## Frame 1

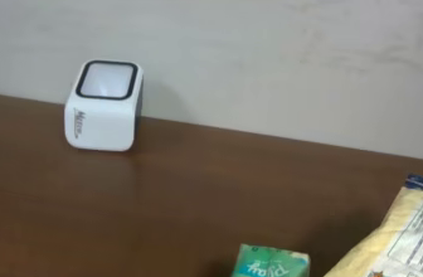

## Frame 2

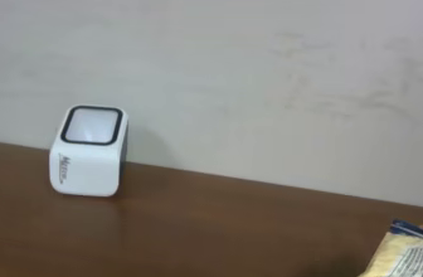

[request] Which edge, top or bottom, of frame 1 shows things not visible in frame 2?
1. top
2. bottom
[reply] 2
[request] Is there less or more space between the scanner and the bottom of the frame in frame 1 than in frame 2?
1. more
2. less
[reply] 1
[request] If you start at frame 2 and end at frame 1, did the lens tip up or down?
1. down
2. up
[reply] 1
